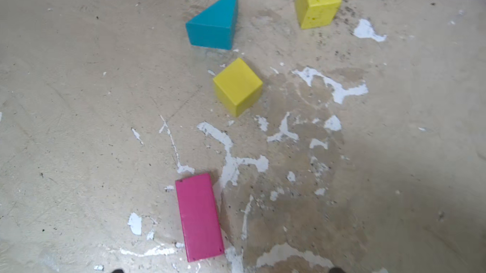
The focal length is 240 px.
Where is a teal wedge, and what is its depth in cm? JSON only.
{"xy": [214, 23], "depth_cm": 21.0}
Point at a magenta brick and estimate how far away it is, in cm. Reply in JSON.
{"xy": [199, 217], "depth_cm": 19.2}
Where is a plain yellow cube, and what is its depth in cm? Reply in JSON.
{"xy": [238, 86], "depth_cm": 19.7}
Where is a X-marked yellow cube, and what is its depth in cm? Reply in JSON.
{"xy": [318, 1], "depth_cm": 21.2}
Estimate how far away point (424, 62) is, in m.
0.230
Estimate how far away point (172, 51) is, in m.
0.239
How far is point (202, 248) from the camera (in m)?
0.187
